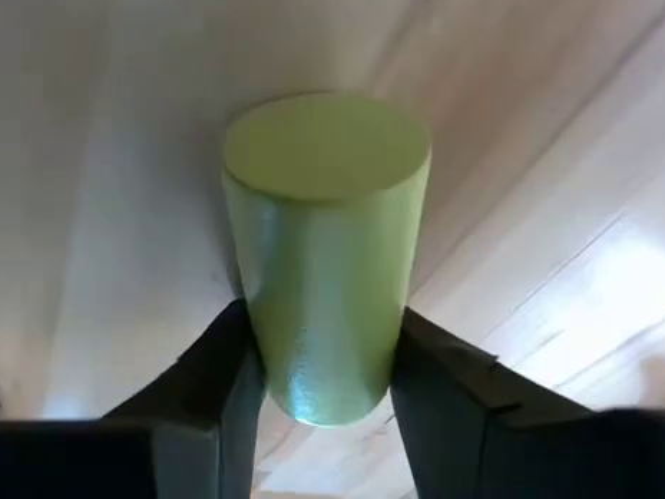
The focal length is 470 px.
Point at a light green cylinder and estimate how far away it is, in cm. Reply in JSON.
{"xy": [327, 155], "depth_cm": 6.3}
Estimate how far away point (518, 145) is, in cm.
8.7
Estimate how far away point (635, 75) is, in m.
0.08
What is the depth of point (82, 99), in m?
0.07
